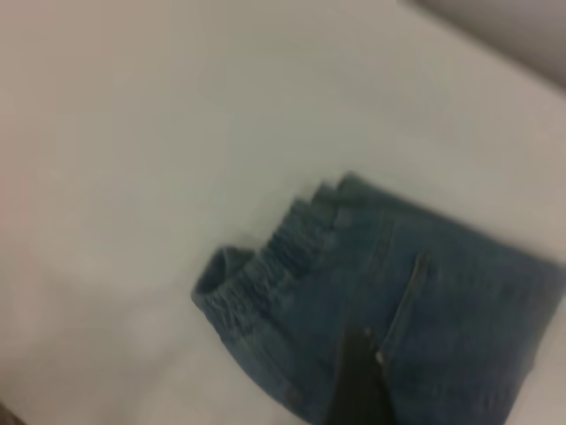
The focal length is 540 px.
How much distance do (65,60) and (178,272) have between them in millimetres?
273

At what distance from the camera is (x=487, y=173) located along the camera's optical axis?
554 millimetres

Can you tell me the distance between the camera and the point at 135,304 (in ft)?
1.737

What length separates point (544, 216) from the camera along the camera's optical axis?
0.540 m

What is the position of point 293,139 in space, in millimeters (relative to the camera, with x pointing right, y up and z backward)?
(16, 82, -569)

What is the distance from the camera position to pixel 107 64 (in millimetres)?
599

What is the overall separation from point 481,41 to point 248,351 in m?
0.440

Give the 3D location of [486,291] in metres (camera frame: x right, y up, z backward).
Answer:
(0.198, -0.071, -0.515)

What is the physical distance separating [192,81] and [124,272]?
218 millimetres

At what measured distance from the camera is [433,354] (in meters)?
0.502

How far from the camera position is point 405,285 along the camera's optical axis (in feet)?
1.710

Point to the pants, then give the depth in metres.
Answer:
[416, 310], 0.513 metres

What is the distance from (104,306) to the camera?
0.530 metres

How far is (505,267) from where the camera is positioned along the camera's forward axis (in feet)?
1.709

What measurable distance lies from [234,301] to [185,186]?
0.132 metres
